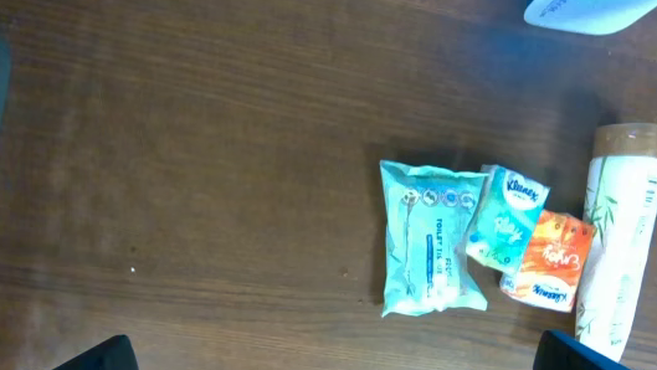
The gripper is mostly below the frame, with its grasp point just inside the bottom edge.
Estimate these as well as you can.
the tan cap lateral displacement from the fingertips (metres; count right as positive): 0.229
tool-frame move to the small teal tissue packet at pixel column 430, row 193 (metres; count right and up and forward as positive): (0.069, -0.048, 0.210)
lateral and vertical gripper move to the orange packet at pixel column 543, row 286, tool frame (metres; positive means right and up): (0.165, -0.123)
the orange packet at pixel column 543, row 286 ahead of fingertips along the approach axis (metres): 0.195
